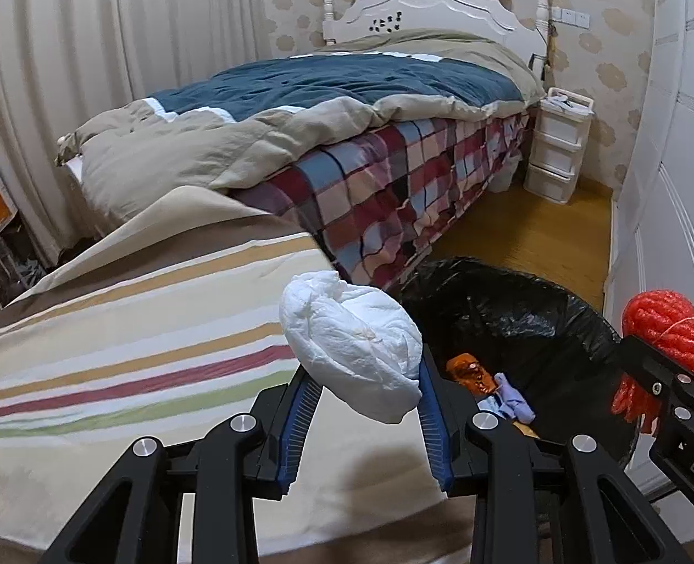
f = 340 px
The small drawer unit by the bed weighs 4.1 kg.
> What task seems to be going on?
A gripper seems to be putting rubbish into a lined bin.
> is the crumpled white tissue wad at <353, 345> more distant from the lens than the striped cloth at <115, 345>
No
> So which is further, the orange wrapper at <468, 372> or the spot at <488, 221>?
spot at <488, 221>
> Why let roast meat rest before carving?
Resting helps the meat keep its juices when it is cut.
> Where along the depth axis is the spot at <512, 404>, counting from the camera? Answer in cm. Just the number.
32.0
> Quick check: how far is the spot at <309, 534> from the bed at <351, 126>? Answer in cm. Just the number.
54.3
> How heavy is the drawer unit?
4.1 kg
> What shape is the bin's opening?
Round
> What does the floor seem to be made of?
Wood or wood-look boards
